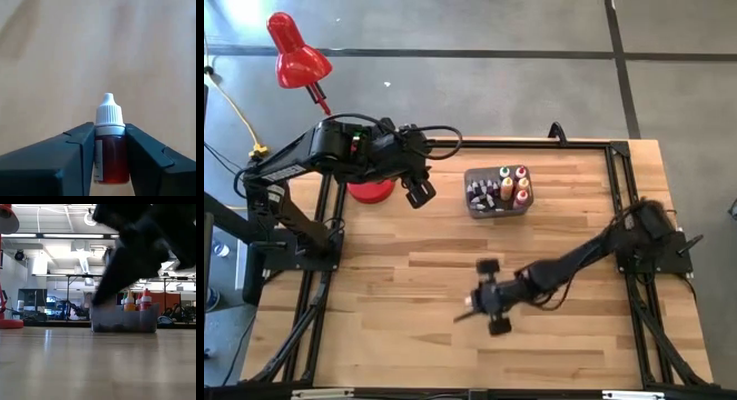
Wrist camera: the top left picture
Operator: Give me the range from the camera to pixel <139, 50>. Roughly is fine.
Robot: about 18 centimetres
Operator: Let me know how far beyond pixel <105, 142> pixel <194, 54> sits along the viewing direction. Roughly is fine.
Robot: about 10 centimetres
Operator: The small red food coloring bottle at <110, 152> is less than 5 centimetres from camera, true? True or false?
Robot: false
Operator: Find the distance between pixel <98, 171> and the camera. Roughly is fine.
Robot: about 9 centimetres
Operator: Give the depth of pixel <122, 106> relative to the camera. Roughly is fine.
Robot: about 16 centimetres
Operator: Compute the depth of pixel <51, 57> in camera coordinates. Roughly is fine.
Robot: about 16 centimetres
